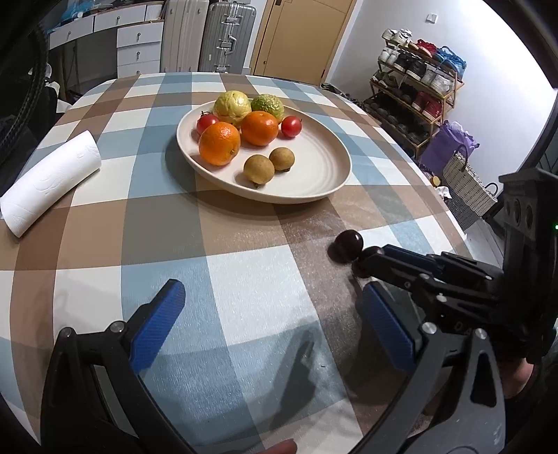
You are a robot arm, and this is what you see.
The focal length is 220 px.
- Hey, which is nearer the camera, the spot at [261, 361] or the spot at [351, 153]? Answer in a sentence.
- The spot at [261, 361] and the spot at [351, 153] differ in depth, and the closer of them is the spot at [261, 361].
- Hey, which is nearer the camera, the spot at [441, 312] or the spot at [308, 300]? Answer in a sentence.
- The spot at [441, 312] and the spot at [308, 300] differ in depth, and the closer of them is the spot at [441, 312].
- Hey, which is nearer the camera, the spot at [260, 329] or the spot at [197, 361]? Answer in a sentence.
- The spot at [260, 329] and the spot at [197, 361] differ in depth, and the closer of them is the spot at [197, 361].
- Camera distance of the spot at [413, 107], in inches? Answer in a sentence.
- Seen from the camera, the spot at [413, 107] lies at a depth of 44.2 inches.
- how far between the spot at [308, 300] and the spot at [413, 107]
Give it in inches. Answer in a sentence.
- The distance from the spot at [308, 300] to the spot at [413, 107] is 63.4 inches.
